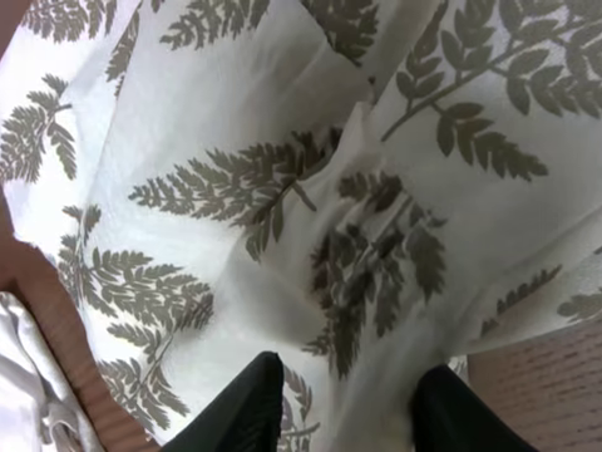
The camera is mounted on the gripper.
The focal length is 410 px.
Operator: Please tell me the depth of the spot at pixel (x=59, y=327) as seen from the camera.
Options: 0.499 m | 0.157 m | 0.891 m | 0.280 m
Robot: 0.280 m
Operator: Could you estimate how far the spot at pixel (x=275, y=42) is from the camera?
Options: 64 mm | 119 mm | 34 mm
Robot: 119 mm
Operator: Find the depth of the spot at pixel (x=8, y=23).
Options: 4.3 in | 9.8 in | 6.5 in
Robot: 9.8 in
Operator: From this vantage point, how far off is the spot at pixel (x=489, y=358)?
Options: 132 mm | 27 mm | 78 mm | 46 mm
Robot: 132 mm
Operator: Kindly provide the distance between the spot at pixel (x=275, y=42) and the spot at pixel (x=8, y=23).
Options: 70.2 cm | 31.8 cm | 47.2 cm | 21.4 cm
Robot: 21.4 cm
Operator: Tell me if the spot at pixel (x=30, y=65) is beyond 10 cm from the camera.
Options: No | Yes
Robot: Yes
